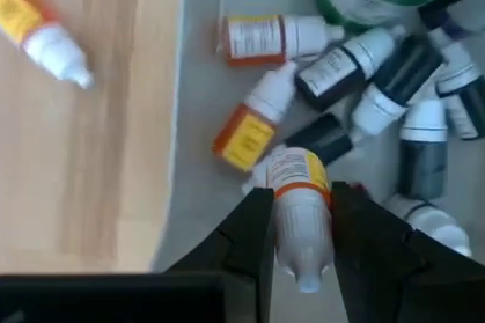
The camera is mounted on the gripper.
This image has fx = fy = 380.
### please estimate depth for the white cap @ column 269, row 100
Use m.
0.149 m

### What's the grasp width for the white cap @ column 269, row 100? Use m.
0.014 m

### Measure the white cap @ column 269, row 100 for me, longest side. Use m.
0.024 m

